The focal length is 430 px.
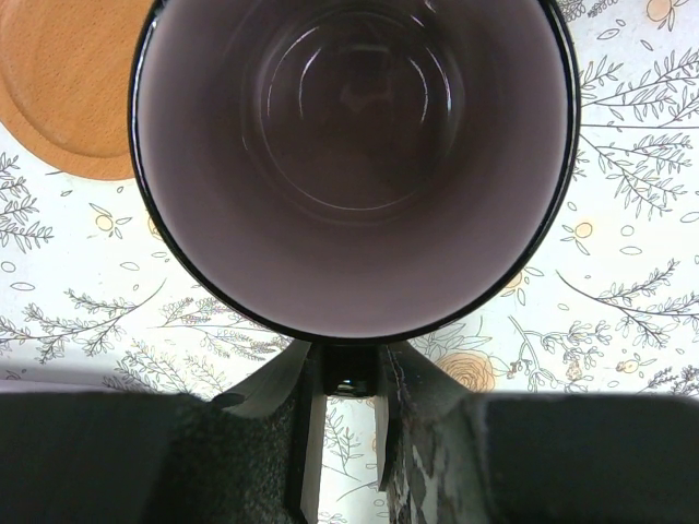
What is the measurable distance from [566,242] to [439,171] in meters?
0.097

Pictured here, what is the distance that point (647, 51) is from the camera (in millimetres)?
184

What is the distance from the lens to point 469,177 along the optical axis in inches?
5.01

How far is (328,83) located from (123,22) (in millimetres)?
88

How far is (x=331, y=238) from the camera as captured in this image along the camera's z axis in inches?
5.41

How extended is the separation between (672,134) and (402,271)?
0.170 metres

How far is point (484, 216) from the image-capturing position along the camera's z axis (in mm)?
109

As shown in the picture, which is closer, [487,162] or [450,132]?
[487,162]

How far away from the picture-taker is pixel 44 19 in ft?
0.547

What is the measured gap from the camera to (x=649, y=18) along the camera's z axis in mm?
179

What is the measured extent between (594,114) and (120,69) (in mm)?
206

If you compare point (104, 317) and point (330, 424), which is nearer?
point (104, 317)

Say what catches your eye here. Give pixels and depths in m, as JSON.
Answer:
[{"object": "greyish-purple cup", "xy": [355, 164], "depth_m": 0.166}]

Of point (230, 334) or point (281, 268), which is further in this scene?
point (230, 334)

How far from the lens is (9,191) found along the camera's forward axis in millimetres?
195

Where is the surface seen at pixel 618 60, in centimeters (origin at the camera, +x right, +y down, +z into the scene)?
(11.6, -9.0, 18.4)

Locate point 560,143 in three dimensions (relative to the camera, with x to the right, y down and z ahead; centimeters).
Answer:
(4.2, -2.5, 8.5)

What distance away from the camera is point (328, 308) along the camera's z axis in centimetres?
10.3
